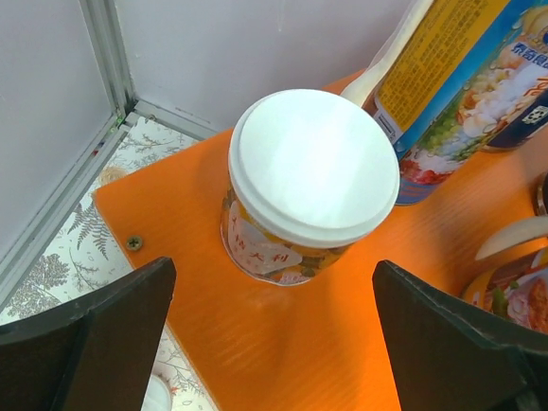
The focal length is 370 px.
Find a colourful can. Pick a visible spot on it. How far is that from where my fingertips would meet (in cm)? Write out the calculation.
Where the fingertips would meet: at (269, 267), depth: about 14.9 cm
Colourful can: at (486, 50), depth: about 12.9 cm
Forward = object depth - fingertip depth = 12.9 - 14.9 = -2.0 cm
Right of the fingertips: about 7.7 cm
Down from the fingertips: about -7.9 cm
Distance = sqrt(forward^2 + right^2 + down^2) = sqrt((-2.0)^2 + 7.7^2 + (-7.9)^2) = 11.2 cm
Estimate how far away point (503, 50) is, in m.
0.125
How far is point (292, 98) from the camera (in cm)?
14.2
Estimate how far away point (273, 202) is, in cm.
12.4
